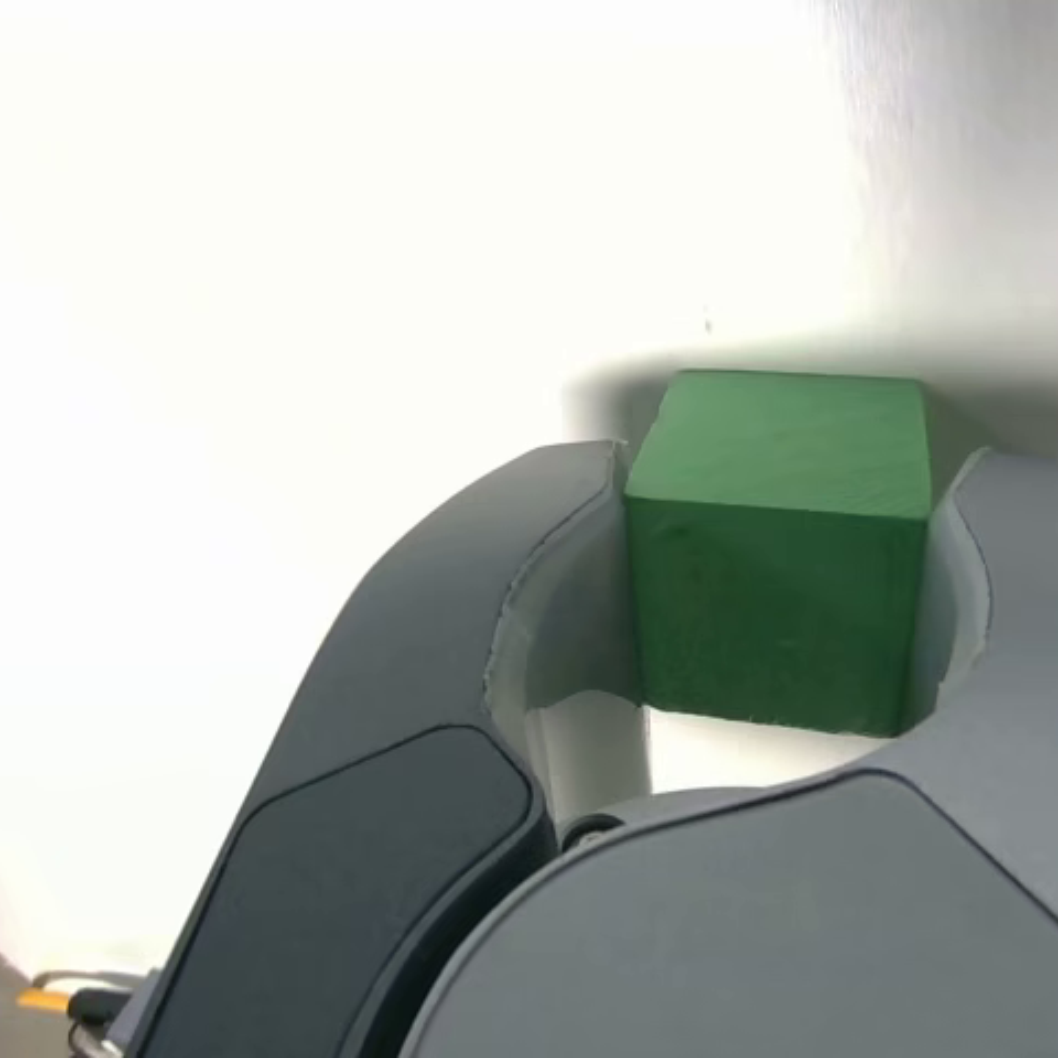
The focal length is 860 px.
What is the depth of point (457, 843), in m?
0.066
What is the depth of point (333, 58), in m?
0.130
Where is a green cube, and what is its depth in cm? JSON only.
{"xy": [783, 541], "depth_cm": 10.5}
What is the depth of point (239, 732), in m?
0.250
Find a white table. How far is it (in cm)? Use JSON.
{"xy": [258, 265], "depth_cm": 15.5}
